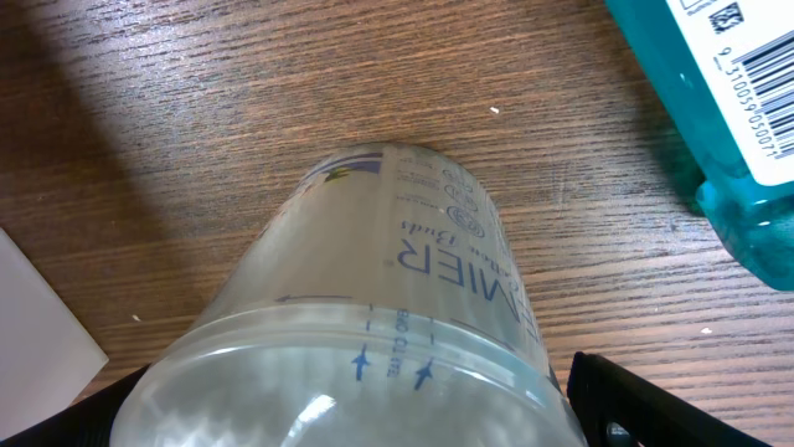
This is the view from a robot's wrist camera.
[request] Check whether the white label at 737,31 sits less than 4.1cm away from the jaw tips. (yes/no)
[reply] No
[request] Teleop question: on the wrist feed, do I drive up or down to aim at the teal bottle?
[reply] up
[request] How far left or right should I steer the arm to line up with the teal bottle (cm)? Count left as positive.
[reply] -5.9
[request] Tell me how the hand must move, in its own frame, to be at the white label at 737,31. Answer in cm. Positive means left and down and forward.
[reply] (-6.1, -7.2, 0.7)
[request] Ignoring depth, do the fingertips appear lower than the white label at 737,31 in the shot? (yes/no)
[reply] Yes
